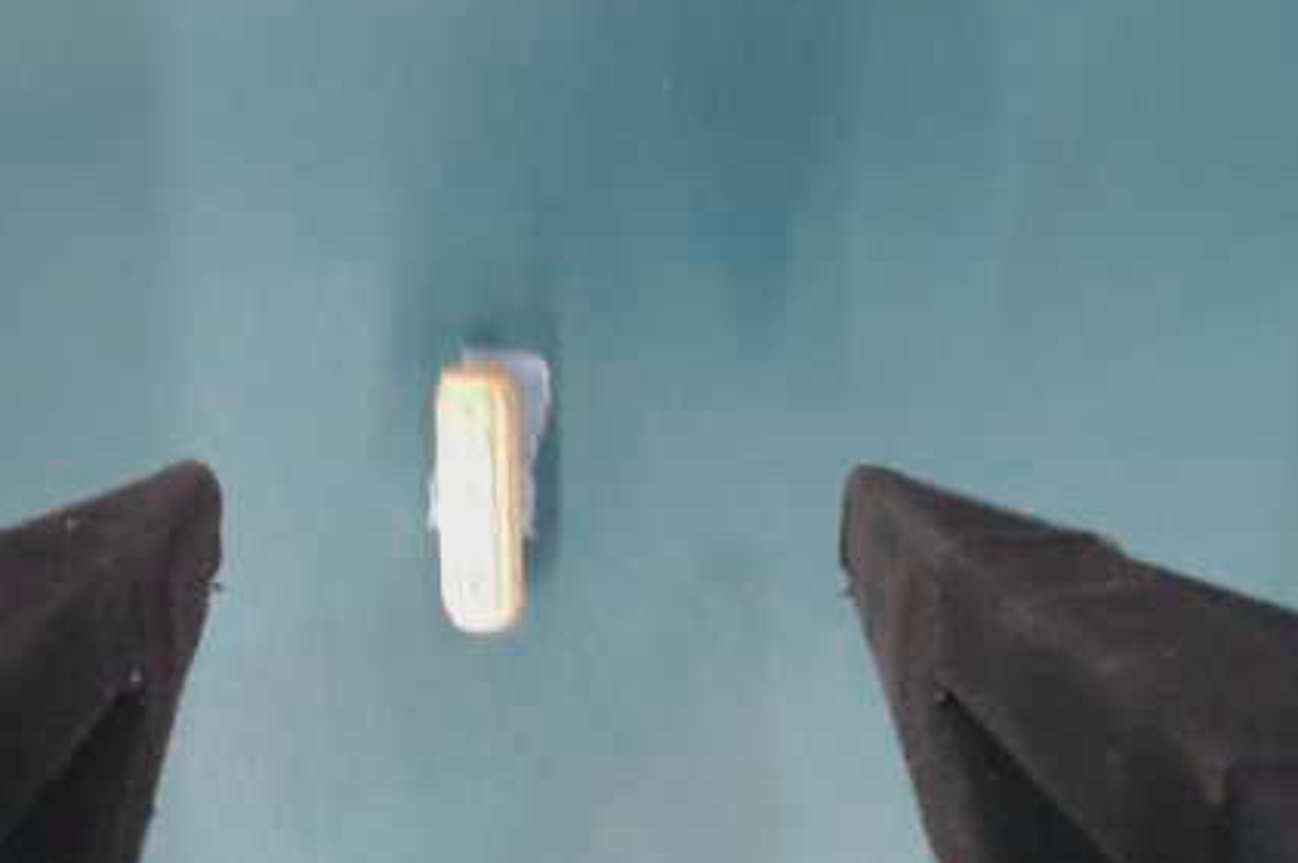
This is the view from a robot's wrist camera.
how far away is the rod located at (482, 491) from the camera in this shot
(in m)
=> 0.184
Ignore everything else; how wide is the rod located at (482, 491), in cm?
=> 1.0
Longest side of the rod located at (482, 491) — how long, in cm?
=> 2.7
